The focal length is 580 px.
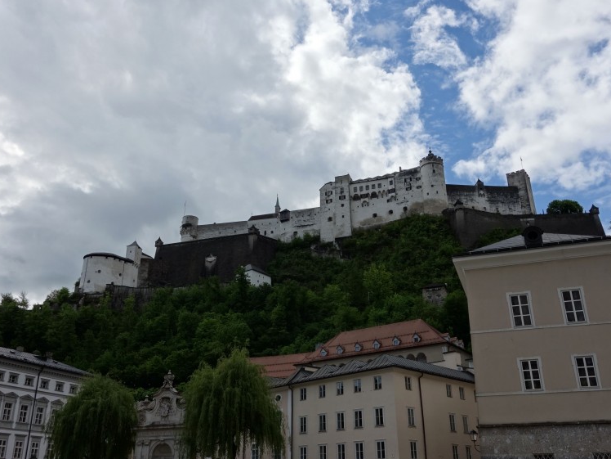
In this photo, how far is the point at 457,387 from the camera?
3867cm

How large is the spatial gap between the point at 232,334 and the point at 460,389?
34.9 metres

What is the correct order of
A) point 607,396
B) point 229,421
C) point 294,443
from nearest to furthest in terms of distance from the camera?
point 607,396 < point 229,421 < point 294,443

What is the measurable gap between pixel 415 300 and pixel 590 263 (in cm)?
4824

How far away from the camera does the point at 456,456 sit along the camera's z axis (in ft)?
117

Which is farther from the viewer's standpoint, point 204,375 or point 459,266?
point 204,375

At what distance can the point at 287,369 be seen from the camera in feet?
168

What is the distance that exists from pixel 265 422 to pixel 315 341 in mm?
33202

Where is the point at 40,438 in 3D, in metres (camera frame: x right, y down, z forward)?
(-20.73, 16.29, 45.31)

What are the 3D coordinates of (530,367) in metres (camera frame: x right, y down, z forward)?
(8.58, 5.27, 22.57)

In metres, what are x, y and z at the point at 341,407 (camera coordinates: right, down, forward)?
(2.17, 10.94, 36.04)

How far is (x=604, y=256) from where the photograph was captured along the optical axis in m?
23.2

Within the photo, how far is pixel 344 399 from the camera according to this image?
118 ft

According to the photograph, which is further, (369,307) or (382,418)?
(369,307)

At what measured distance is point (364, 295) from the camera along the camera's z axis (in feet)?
259

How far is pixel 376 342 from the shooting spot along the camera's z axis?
4882 cm

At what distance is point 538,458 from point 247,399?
49.4 feet

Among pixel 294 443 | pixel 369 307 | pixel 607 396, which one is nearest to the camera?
pixel 607 396

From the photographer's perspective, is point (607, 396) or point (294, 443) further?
point (294, 443)

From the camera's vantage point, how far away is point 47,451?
35.2 meters

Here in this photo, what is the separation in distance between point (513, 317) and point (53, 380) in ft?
127

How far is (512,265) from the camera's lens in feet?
80.0

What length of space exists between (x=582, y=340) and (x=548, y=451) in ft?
14.0
